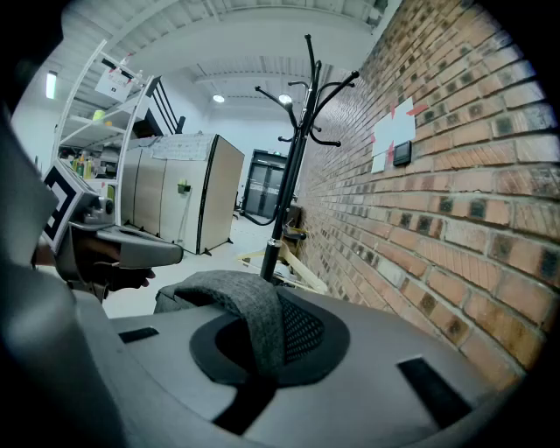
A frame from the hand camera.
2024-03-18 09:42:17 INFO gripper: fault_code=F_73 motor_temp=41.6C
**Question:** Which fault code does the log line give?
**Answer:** The log line gives the fault code F_73.

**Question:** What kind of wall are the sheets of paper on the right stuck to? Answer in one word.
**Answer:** Brick

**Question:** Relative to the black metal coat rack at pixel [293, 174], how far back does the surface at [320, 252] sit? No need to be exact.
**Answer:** Seen from the camera, the surface at [320, 252] lies further off than the black metal coat rack at pixel [293, 174] by about 0.7m.

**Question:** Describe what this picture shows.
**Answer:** A fisheye view of a workshop-like room with a black coat rack beside a brick wall, a dark grey fabric item on a grey surface in front, and shelves and partition panels in the background.

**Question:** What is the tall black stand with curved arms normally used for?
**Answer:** Hanging coats and hats

